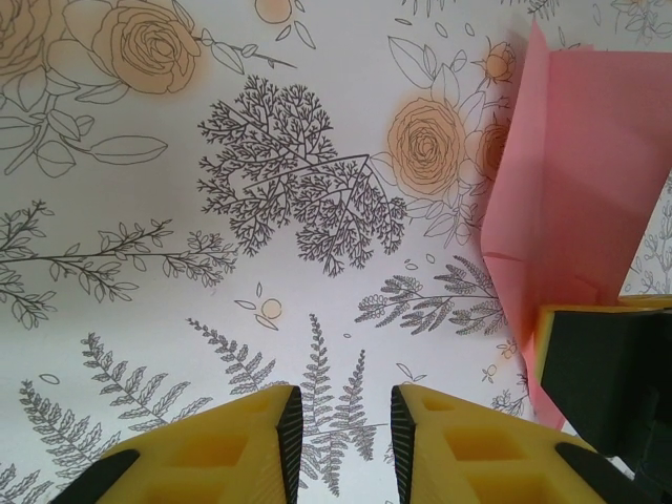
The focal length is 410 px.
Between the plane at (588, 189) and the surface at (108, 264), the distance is 0.193 m.
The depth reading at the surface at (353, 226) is 0.158 m.
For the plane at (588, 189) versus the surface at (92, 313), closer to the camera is the surface at (92, 313).
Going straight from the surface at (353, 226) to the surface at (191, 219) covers 0.059 m.
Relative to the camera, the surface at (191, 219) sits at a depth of 0.130 m.
